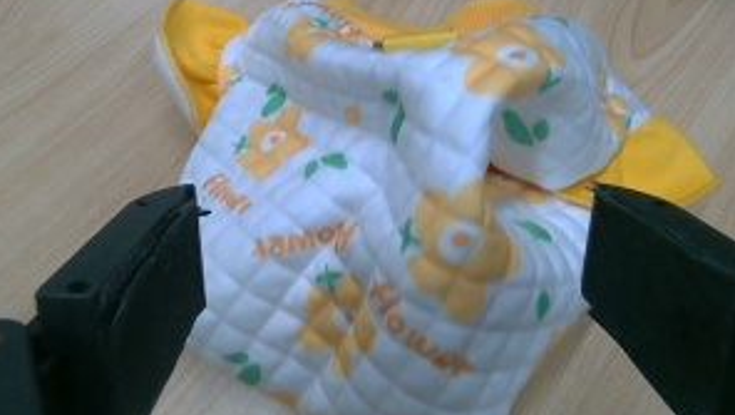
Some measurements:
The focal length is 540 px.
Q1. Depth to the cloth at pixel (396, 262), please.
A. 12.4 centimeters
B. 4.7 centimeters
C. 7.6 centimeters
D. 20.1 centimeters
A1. A. 12.4 centimeters

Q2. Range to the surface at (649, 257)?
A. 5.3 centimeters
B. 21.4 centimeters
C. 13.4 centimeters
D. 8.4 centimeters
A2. D. 8.4 centimeters

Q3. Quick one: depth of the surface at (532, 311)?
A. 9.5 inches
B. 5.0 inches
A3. B. 5.0 inches

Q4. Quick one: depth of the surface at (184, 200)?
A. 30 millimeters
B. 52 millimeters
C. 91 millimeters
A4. C. 91 millimeters

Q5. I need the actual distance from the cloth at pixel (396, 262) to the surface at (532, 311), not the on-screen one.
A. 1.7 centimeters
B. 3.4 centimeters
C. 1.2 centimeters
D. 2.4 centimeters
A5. B. 3.4 centimeters

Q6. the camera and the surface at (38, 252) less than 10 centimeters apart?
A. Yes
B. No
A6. B. No

